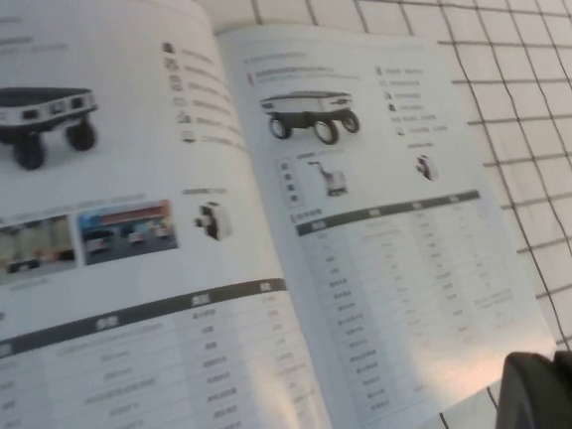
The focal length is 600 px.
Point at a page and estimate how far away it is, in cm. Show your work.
Pixel: (413, 298)
Edge pixels: (330, 31), (450, 404)
Apparent span = sqrt((450 - 330)^2 + (404 - 31)^2) = 392 px
Actual span: about 29.6 cm
Depth = focal length * actual span / apparent span = 600 * 29.6 / 392 = 45.3 cm
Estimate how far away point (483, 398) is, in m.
0.434
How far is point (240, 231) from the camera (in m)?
0.331
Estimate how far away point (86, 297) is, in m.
0.274
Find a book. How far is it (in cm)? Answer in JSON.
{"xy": [200, 188], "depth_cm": 31.8}
